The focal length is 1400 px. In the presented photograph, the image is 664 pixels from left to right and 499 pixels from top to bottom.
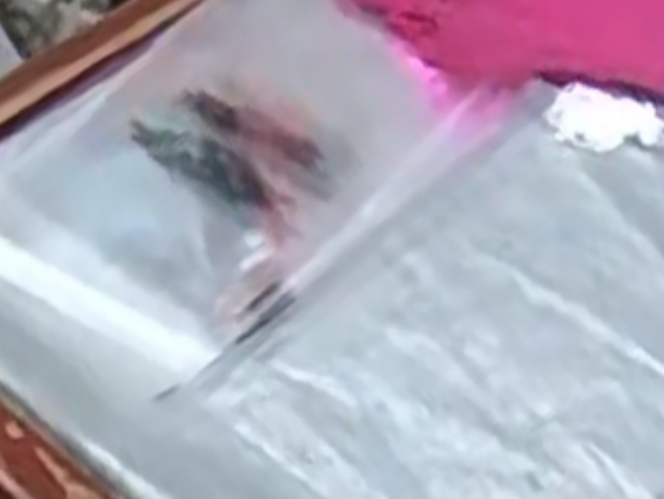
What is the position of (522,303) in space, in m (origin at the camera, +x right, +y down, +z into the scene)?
(0.062, 0.018, 0.460)

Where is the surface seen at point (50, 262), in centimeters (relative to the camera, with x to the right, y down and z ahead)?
(-9.7, 0.5, 48.0)

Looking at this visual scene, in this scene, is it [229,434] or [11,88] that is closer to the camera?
[229,434]

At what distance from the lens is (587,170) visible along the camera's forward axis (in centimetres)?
50.0

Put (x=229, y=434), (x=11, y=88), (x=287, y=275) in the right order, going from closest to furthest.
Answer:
(x=229, y=434) < (x=287, y=275) < (x=11, y=88)

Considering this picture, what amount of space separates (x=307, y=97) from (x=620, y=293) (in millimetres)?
150

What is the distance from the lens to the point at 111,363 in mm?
450

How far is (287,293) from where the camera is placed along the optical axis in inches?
18.30

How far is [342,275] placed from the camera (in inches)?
18.53

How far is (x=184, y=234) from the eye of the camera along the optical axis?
0.48 m

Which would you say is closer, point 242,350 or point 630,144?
point 242,350

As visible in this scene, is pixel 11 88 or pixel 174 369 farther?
pixel 11 88

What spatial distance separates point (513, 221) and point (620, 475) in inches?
4.32

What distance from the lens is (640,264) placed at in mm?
468

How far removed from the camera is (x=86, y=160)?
1.683 ft

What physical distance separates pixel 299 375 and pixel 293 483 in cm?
4.2

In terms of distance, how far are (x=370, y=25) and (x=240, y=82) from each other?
0.195 feet

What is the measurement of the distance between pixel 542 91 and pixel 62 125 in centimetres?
18.2

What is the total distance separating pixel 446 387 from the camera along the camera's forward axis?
43.4 centimetres

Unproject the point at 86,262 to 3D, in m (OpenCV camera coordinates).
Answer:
(-0.084, 0.005, 0.479)

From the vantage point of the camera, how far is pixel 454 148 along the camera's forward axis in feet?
1.69

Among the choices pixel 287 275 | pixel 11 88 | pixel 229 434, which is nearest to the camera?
pixel 229 434

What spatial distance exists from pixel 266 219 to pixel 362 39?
0.10 m
